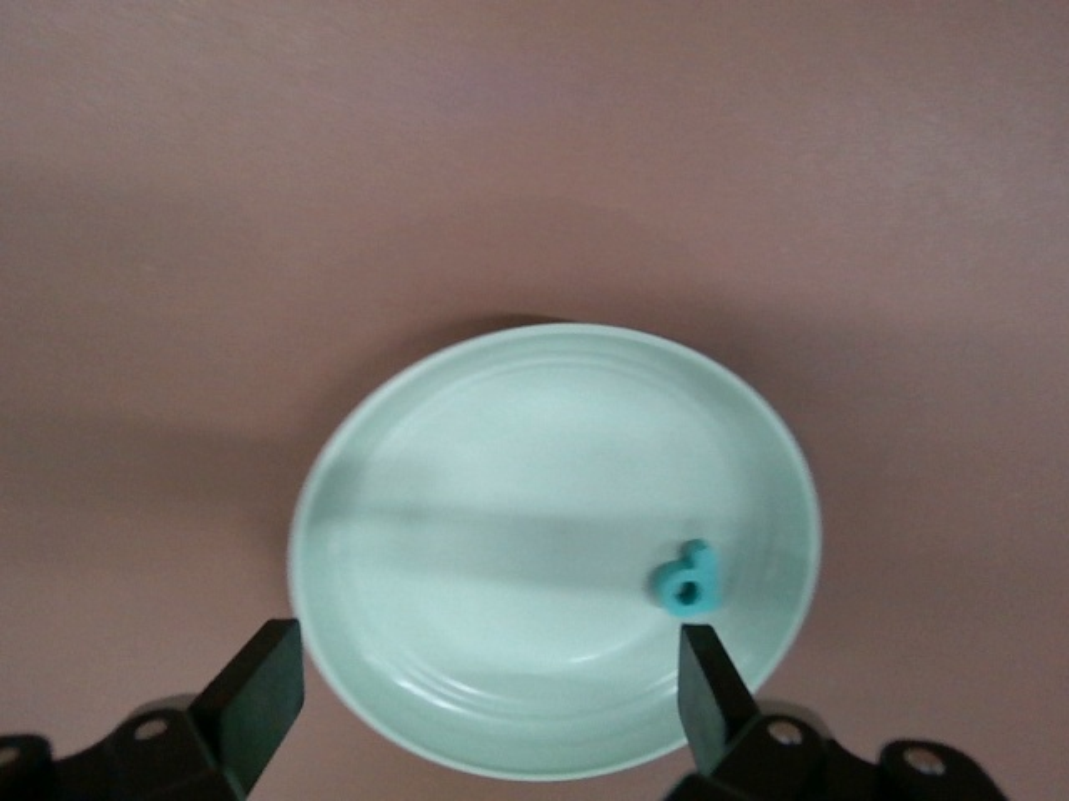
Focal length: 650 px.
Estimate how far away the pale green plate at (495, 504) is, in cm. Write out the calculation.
True span ~ 19.6 cm
Opposite edges: (291, 551), (817, 551)
Apparent span = 817 - 291 = 526 px
Distance = focal length * true span / apparent span = 650 * 19.6 / 526 = 24.2 cm
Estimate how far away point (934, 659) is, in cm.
30.1
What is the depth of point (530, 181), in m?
0.222
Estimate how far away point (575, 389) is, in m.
0.242
